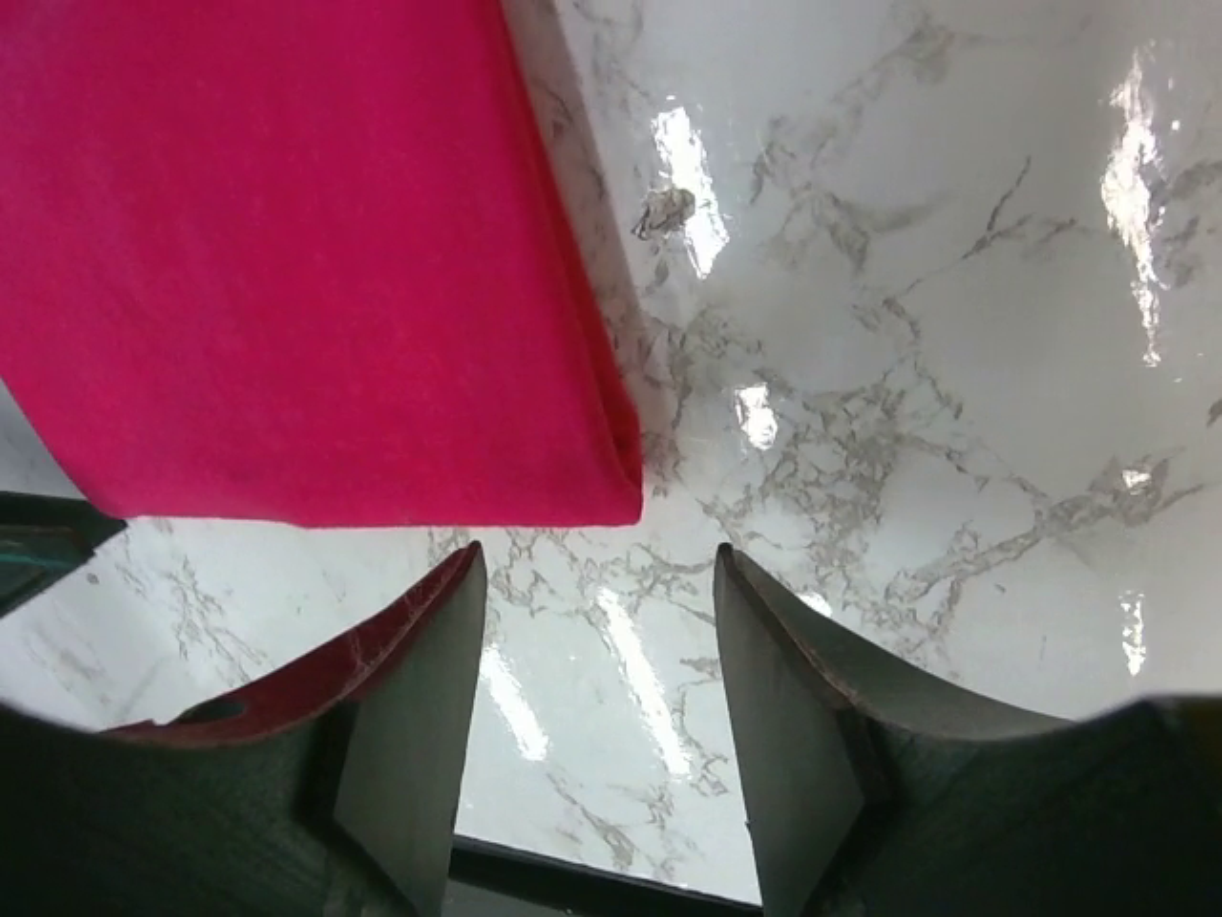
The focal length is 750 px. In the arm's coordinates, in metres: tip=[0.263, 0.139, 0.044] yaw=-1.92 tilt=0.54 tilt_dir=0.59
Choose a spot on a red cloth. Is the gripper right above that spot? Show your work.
Red cloth: at (294, 287)
Going straight down, the gripper lands at: (641, 506)
Offset right in the picture ≈ -0.084 m
Offset up in the picture ≈ 0.041 m
Picture right, in the arm's axes = (cos(yaw), sin(yaw)) = (cos(-1.92), sin(-1.92)) = (-0.342, -0.940)
Picture up, in the arm's axes = (-sin(yaw), cos(yaw)) = (0.940, -0.342)
Move = offset right · picture right + offset up · picture up = -0.084 · (-0.342, -0.940) + 0.041 · (0.940, -0.342) = (0.067, 0.065) m
Goal = tip + move = (0.263, 0.139) + (0.067, 0.065) = (0.330, 0.204) m
Length of the move = √(0.067² + 0.065²) = 0.093 m
Lined up (within 0.02 m)? 0.093 ≥ 0.02, so no
